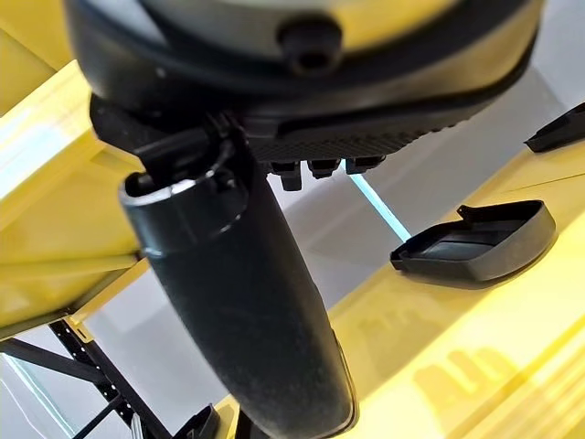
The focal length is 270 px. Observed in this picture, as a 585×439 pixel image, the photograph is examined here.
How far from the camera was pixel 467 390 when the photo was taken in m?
0.22

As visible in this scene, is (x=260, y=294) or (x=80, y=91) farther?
(x=80, y=91)

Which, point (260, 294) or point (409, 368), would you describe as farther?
point (409, 368)

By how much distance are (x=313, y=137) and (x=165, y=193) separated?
0.04 meters

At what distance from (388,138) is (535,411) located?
243mm

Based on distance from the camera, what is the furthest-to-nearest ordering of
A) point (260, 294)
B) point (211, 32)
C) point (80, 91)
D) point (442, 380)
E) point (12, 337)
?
point (12, 337), point (442, 380), point (80, 91), point (260, 294), point (211, 32)

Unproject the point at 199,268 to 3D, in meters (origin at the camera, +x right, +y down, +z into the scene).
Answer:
(-0.021, 0.009, 0.063)

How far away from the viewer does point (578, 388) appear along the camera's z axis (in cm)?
19.2

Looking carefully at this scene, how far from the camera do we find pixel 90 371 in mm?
517

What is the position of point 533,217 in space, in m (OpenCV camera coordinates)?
(0.258, -0.012, 0.295)

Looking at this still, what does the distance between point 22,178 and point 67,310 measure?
0.45 meters

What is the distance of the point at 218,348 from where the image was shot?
0.07 m

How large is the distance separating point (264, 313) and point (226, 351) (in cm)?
1.5

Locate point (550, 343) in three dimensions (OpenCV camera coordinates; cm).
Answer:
(19.1, 8.5, 20.1)

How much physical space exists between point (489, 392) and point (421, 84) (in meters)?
0.24

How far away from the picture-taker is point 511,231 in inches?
13.03

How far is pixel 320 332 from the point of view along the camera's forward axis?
82 millimetres

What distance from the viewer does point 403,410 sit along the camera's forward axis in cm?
24.5

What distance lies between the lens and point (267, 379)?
76 mm

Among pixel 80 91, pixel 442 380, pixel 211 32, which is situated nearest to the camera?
pixel 211 32

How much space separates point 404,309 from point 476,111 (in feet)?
1.23

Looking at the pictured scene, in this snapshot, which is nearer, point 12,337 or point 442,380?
point 442,380

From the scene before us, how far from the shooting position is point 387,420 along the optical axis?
0.25 metres
